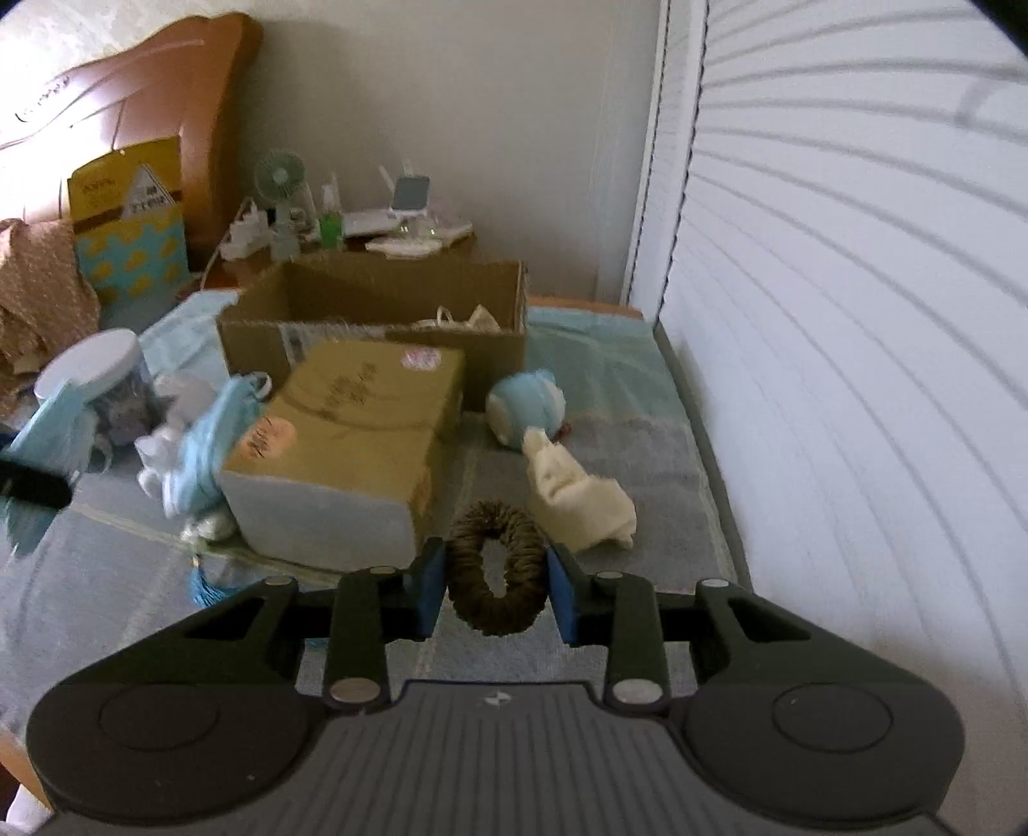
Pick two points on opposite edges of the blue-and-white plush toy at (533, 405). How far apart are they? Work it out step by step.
True span ≈ 5.0 cm
Edges: (487, 422), (563, 395)
Span in pixels = √((563 − 487)² + (422 − 395)²) = 81 px
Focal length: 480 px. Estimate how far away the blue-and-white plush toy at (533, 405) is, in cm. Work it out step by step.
Depth = focal length × true span / span in pixels = 480 × 5.0 / 81 = 29.6 cm
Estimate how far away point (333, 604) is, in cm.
8.1
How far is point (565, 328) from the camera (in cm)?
44.4
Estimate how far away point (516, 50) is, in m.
0.720
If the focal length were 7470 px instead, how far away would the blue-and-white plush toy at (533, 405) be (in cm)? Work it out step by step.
Depth = focal length × true span / span in pixels = 7470 × 5.0 / 81 = 461.1 cm
